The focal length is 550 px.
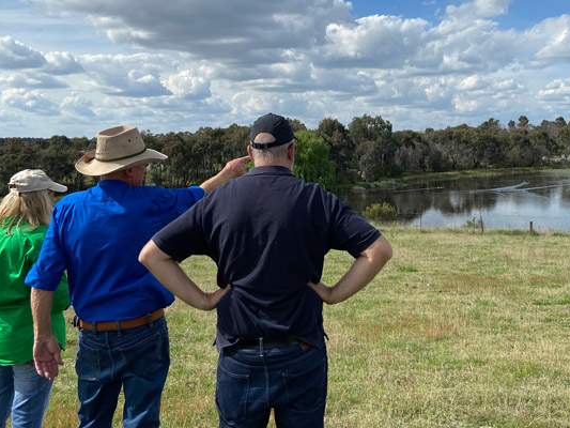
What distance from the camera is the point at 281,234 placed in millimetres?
2720

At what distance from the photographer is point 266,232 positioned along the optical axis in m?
2.73

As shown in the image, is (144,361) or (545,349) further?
(545,349)

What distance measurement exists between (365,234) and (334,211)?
7.7 inches

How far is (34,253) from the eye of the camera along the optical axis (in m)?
3.81

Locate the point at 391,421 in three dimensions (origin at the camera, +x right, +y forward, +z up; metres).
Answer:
(0.97, 4.96, -1.88)

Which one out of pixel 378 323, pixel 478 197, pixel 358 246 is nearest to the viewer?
pixel 358 246

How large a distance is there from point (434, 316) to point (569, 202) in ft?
189

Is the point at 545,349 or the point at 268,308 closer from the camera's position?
the point at 268,308

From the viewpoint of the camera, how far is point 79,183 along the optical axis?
7476 cm

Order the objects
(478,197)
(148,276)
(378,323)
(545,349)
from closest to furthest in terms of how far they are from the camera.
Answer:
1. (148,276)
2. (545,349)
3. (378,323)
4. (478,197)

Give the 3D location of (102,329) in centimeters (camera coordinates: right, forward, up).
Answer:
(-111, 351, -70)

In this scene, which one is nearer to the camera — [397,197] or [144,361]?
[144,361]

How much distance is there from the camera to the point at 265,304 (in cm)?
278

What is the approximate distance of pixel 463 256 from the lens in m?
20.4

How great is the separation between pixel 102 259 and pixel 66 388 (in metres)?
3.85

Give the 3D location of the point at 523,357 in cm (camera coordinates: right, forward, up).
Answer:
(309, 691, -187)

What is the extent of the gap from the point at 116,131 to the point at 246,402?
2013 millimetres

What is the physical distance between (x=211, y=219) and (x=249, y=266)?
31 centimetres

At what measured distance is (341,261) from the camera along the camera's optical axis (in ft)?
65.8

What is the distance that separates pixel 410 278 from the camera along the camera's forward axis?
15733 millimetres

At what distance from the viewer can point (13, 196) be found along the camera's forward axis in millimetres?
3923

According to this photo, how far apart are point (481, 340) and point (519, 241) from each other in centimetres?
1937
